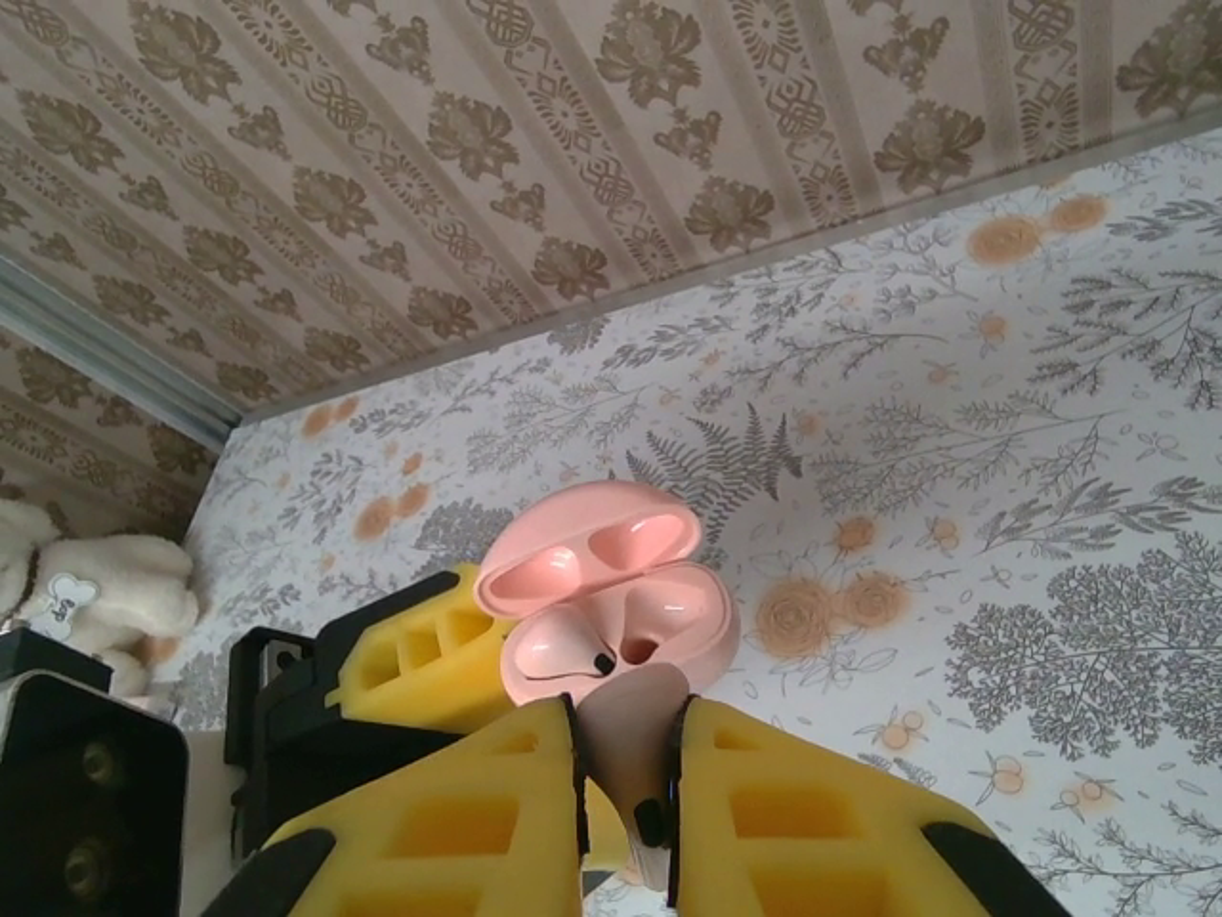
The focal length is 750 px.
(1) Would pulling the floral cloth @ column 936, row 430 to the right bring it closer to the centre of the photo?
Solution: No
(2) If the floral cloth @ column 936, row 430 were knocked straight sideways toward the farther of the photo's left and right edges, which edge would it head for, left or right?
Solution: Left
